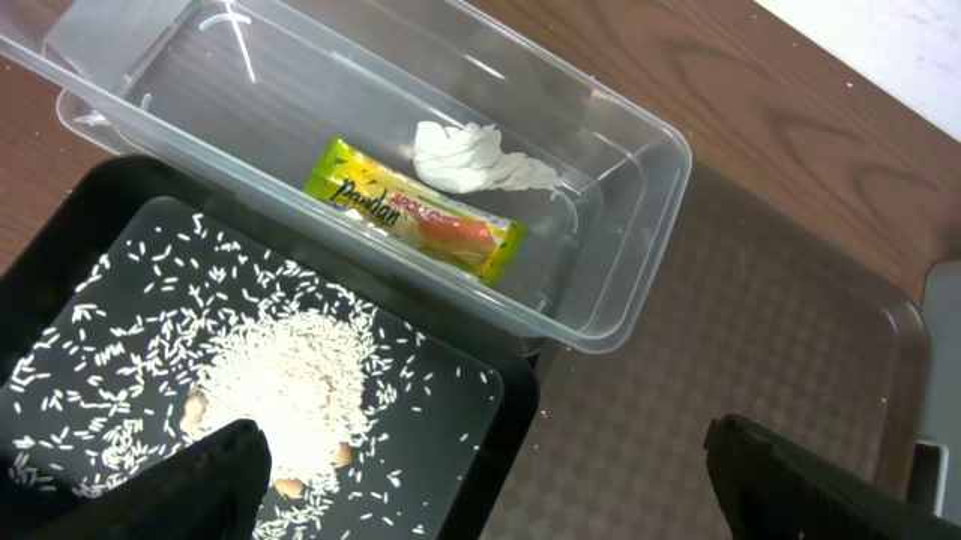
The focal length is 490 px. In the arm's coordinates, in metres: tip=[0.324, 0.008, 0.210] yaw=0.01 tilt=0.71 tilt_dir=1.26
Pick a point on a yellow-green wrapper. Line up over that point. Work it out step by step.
Yellow-green wrapper: at (472, 239)
Spot straight below the gripper: (391, 396)
Offset right in the picture ≈ 0.044 m
Offset up in the picture ≈ 0.098 m
Picture right, in the arm's axes = (cos(yaw), sin(yaw)) = (cos(0.01), sin(0.01)) = (1.000, 0.010)
Picture up, in the arm's axes = (-sin(yaw), cos(yaw)) = (-0.010, 1.000)
Move = offset right × picture right + offset up × picture up = 0.044 × (1.000, 0.010) + 0.098 × (-0.010, 1.000) = (0.043, 0.098) m
Goal = tip + move = (0.324, 0.008) + (0.043, 0.098) = (0.367, 0.106) m
Length of the move = √(0.043² + 0.098²) = 0.107 m
Lined up before the move (within 0.02 m)? 0.107 ≥ 0.02, so no
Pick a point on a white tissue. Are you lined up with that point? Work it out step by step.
White tissue: at (461, 164)
Spot straight below the gripper: (391, 396)
Offset right in the picture ≈ 0.032 m
Offset up in the picture ≈ 0.141 m
Picture right, in the arm's axes = (cos(yaw), sin(yaw)) = (cos(0.01), sin(0.01)) = (1.000, 0.010)
Picture up, in the arm's axes = (-sin(yaw), cos(yaw)) = (-0.010, 1.000)
Move = offset right × picture right + offset up × picture up = 0.032 × (1.000, 0.010) + 0.141 × (-0.010, 1.000) = (0.031, 0.141) m
Goal = tip + move = (0.324, 0.008) + (0.031, 0.141) = (0.355, 0.149) m
Length of the move = √(0.031² + 0.141²) = 0.144 m
Lined up (within 0.02 m)? 0.144 ≥ 0.02, so no
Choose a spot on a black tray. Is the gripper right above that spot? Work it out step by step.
Black tray: at (135, 197)
Spot straight below the gripper: (391, 396)
Offset right in the picture ≈ -0.153 m
Offset up in the picture ≈ 0.112 m
Picture right, in the arm's axes = (cos(yaw), sin(yaw)) = (cos(0.01), sin(0.01)) = (1.000, 0.010)
Picture up, in the arm's axes = (-sin(yaw), cos(yaw)) = (-0.010, 1.000)
Move = offset right × picture right + offset up × picture up = -0.153 × (1.000, 0.010) + 0.112 × (-0.010, 1.000) = (-0.154, 0.110) m
Goal = tip + move = (0.324, 0.008) + (-0.154, 0.110) = (0.170, 0.118) m
Length of the move = √((-0.154)² + 0.110²) = 0.189 m
Lined up (within 0.02 m)? 0.189 ≥ 0.02, so no
